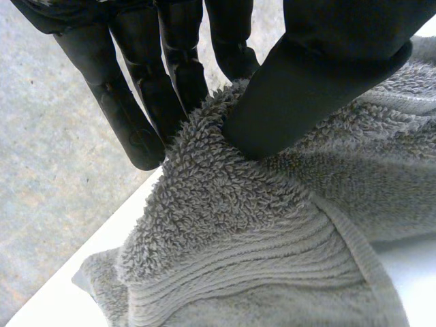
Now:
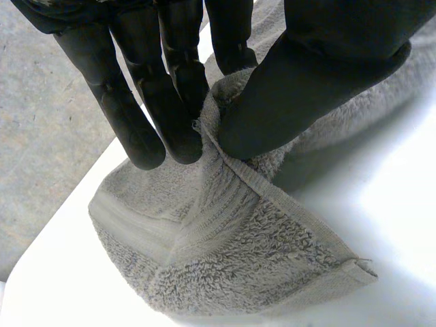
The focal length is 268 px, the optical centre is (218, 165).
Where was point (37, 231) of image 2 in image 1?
[36, 289]
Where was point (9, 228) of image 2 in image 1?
[9, 284]
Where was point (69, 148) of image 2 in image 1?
[81, 208]
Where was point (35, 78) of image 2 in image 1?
[62, 142]
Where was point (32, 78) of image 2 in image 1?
[59, 142]
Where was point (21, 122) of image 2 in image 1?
[42, 181]
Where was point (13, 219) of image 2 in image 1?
[15, 274]
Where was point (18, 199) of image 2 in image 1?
[24, 255]
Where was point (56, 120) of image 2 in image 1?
[74, 181]
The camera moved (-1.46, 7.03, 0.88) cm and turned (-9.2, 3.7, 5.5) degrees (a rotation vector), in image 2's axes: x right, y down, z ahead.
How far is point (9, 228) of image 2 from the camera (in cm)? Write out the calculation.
In image 1: (9, 284)
Lens distortion: small
Corrected for the turn = (9, 284) rotated by (9.2, -3.7, -5.5) degrees = (5, 260)
Disparity in y = 260 - 228 = 32 px
Pixels from centre = 260 - 165 = 95 px
Depth = (focal length × move down - pixels from centre × move ahead) / disparity = (268 × 7.03 - 95 × 0.88) / 32 = (1884.04 - 83.6) / 32 = 1800.44 / 32 = 56.3 cm
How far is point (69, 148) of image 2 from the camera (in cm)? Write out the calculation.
In image 1: (81, 208)
Lens distortion: small
Corrected for the turn = (81, 208) rotated by (9.2, -3.7, -5.5) degrees = (64, 179)
Disparity in y = 179 - 148 = 31 px
Pixels from centre = 179 - 165 = 14 px
Depth = (focal length × move down - pixels from centre × move ahead) / disparity = (268 × 7.03 - 14 × 0.88) / 31 = (1884.04 - 12.32) / 31 = 1871.72 / 31 = 60.4 cm
